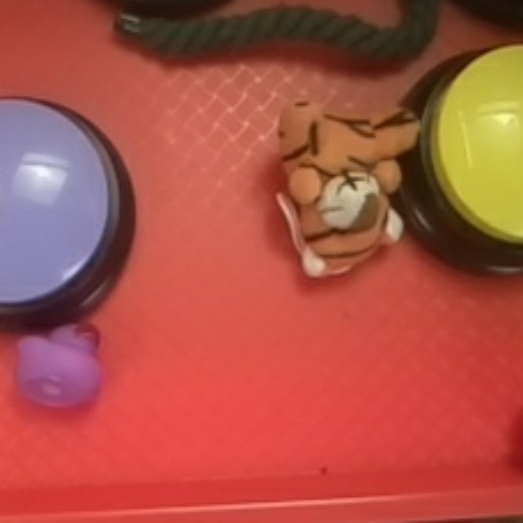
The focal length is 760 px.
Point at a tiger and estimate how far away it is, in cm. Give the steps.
Position in the image: (345, 175)
Opposite edges: (338, 273), (349, 116)
Size in the image = sqrt((349 - 338)^2 + (273 - 116)^2) = 157 px
Actual size: about 5.7 cm
Depth = focal length * actual size / size in the image = 760 * 5.7 / 157 = 27.6 cm
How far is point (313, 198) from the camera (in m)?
0.267
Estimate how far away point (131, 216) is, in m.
0.285
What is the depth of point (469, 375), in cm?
29.4
